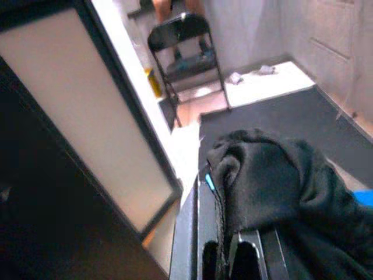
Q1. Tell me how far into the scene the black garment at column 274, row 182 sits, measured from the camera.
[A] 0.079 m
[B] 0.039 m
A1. A

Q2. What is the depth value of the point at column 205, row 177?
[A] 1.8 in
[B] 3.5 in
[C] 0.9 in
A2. B

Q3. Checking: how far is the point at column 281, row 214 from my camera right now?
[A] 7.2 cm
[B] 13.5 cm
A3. A

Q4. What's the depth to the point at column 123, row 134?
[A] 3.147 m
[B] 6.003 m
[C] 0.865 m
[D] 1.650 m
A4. C

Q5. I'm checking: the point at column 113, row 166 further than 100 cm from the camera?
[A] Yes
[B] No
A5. B

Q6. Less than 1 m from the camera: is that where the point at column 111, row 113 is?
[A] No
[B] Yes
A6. B

